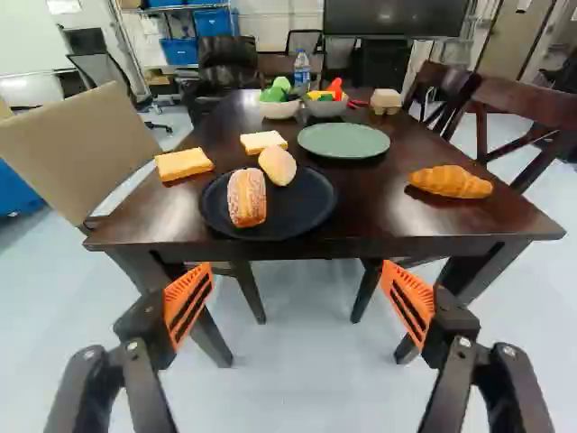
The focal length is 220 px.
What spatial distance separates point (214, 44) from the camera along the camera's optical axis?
2.512 meters

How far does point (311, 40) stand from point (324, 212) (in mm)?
3162

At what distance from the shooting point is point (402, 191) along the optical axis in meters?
0.403

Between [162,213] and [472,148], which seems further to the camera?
[472,148]

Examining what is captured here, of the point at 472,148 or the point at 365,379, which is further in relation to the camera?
the point at 472,148

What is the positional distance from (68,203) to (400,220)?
0.780m

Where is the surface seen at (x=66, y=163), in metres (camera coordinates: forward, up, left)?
(0.544, 0.157, 0.599)

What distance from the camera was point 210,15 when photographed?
259.4 cm

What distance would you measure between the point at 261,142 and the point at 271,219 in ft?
0.978

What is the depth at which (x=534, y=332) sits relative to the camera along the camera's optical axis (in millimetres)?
907

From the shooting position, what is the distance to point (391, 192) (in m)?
0.402

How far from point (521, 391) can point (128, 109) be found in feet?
3.464

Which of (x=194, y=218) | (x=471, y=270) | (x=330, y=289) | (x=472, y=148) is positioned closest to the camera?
(x=194, y=218)

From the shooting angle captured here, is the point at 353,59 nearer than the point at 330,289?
No

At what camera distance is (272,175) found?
1.257 feet

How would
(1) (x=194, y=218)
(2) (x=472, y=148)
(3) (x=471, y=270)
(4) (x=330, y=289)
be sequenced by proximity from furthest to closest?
(2) (x=472, y=148), (4) (x=330, y=289), (3) (x=471, y=270), (1) (x=194, y=218)

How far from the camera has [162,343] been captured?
0.377 feet

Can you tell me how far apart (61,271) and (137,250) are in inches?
47.57

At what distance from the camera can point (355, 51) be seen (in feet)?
10.187

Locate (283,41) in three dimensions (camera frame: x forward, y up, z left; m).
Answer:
(3.238, 2.767, 0.197)

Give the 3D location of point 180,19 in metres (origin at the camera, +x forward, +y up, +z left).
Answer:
(3.214, 3.139, 1.775)

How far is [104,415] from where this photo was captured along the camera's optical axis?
9.1 cm

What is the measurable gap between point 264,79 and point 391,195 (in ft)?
3.641
